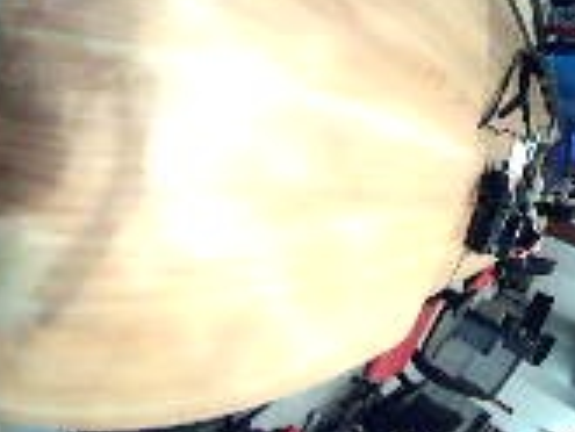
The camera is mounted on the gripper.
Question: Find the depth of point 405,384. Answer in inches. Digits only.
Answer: 47.6

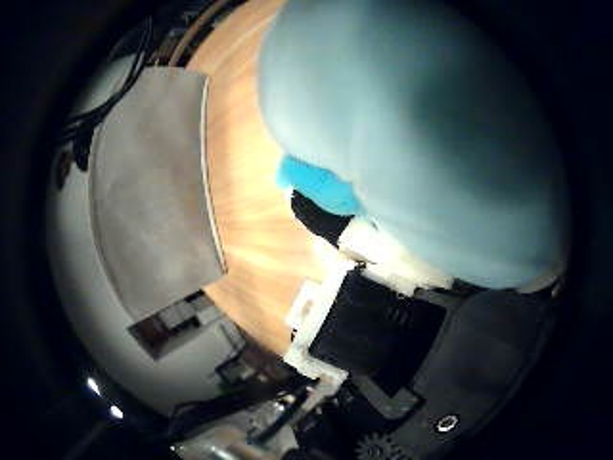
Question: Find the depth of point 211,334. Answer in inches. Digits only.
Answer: 89.5

